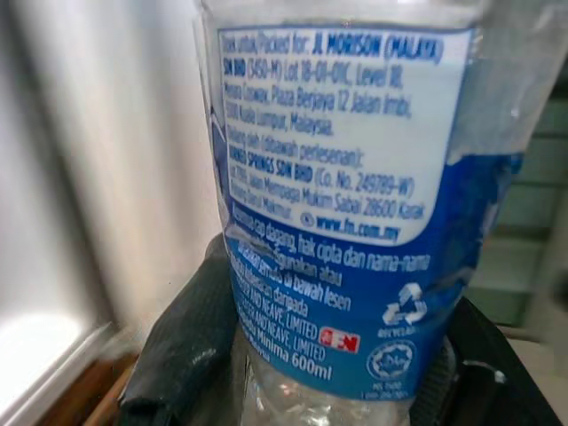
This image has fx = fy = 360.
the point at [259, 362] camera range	0.065 m
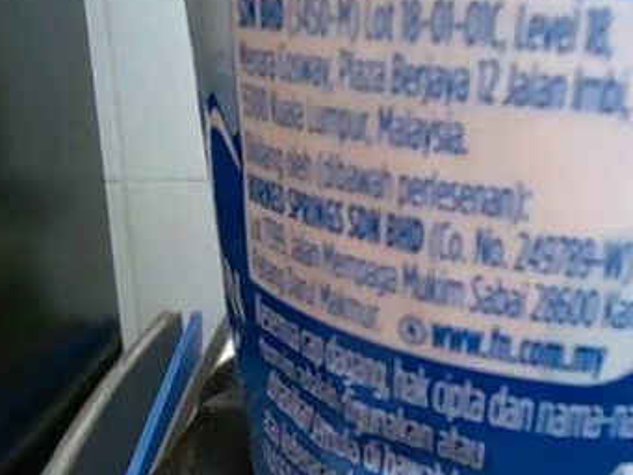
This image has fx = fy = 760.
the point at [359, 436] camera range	0.056 m
